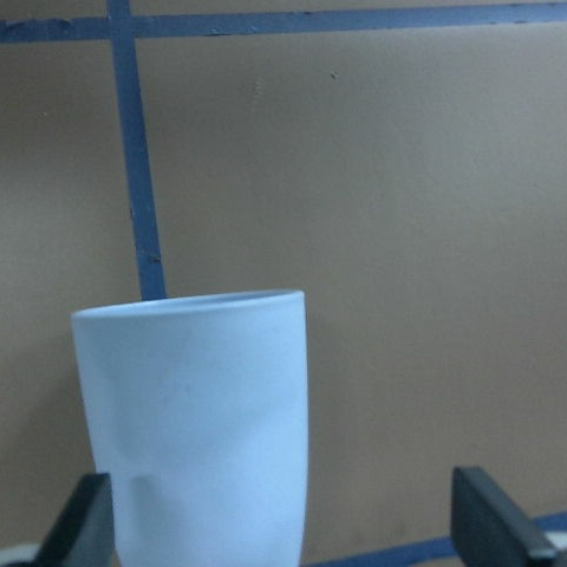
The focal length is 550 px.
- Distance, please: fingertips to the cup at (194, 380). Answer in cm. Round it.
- about 4cm
